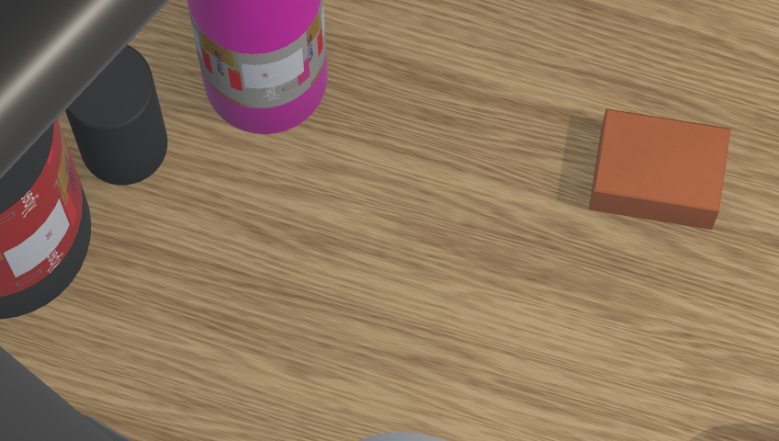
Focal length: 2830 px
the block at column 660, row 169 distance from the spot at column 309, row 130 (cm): 17
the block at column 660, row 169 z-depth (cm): 131
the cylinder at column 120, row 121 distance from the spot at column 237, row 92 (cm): 6
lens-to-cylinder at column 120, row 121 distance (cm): 126
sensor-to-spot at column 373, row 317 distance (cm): 133
